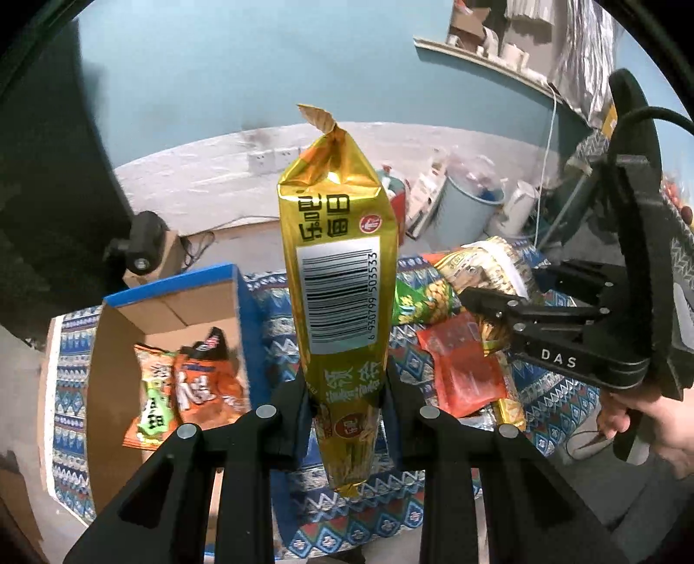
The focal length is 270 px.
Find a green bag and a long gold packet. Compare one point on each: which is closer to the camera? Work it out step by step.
Green bag: at (417, 304), depth ~ 36.7 cm
Long gold packet: at (338, 278), depth ~ 7.3 cm
Comparison: 7.3 < 36.7
Closer to the camera: long gold packet
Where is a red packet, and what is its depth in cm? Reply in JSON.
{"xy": [464, 368], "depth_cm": 32.8}
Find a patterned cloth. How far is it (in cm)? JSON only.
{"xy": [277, 347], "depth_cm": 33.9}
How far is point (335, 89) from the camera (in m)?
0.617
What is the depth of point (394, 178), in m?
0.827
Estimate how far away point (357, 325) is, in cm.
8.1
